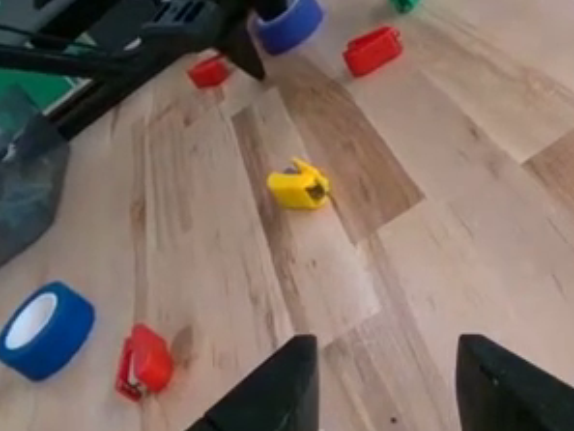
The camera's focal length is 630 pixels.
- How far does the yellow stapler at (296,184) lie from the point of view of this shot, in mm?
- 352 millimeters
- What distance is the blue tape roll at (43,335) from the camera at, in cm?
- 38.6 centimeters
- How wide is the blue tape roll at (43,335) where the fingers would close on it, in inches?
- 2.3 inches
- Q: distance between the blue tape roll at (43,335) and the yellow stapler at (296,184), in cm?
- 18.6 centimeters
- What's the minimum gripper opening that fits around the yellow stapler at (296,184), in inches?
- 1.5 inches
